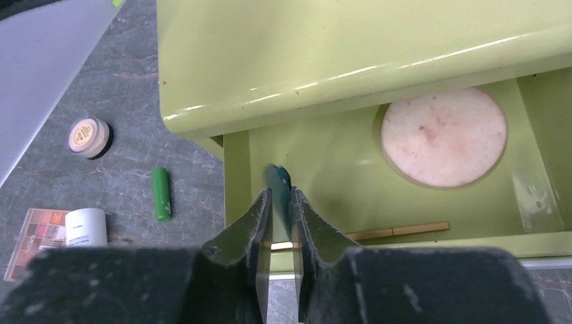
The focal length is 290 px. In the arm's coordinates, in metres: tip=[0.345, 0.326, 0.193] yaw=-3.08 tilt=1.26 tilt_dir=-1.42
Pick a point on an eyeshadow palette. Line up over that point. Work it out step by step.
Eyeshadow palette: pixel (42, 233)
Spot straight below the gripper: (281, 195)
Offset right in the image ≈ -0.404 m
Offset up in the image ≈ 0.014 m, after correcting for the viewing angle (in raw pixels, the point is below the landing spot)
Image right, in the arm's axes = (cos(yaw), sin(yaw)) = (cos(-3.08), sin(-3.08)) = (-0.998, -0.062)
Image up, in the arm's axes = (-sin(yaw), cos(yaw)) = (0.062, -0.998)
Move = offset right * image right + offset up * image up = -0.404 * (-0.998, -0.062) + 0.014 * (0.062, -0.998) = (0.404, 0.011) m
Goal = tip + move = (0.345, 0.326) + (0.404, 0.011) = (0.749, 0.337) m
Distance to move = sqrt(0.404^2 + 0.011^2) = 0.404 m
Lined up already (within 0.02 m)? 0.404 >= 0.02, so no
